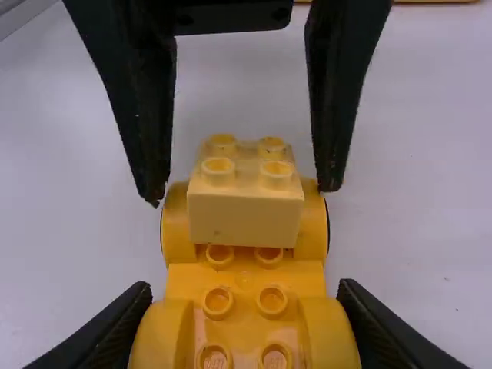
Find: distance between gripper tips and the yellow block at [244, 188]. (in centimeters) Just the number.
4

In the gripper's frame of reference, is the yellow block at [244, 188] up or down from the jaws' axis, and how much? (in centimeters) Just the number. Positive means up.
4

